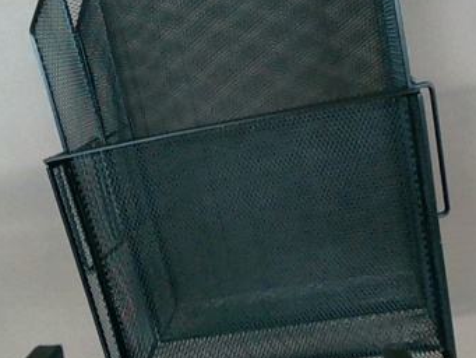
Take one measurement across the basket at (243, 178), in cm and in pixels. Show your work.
True size ≈ 25.3 cm
Edge pixels: (52, 182), (425, 132)
Apparent size = √((425 − 52)² + (182 − 132)²) = 376 px
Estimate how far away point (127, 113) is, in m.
0.50
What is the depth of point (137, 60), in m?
0.49
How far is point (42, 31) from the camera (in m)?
0.38
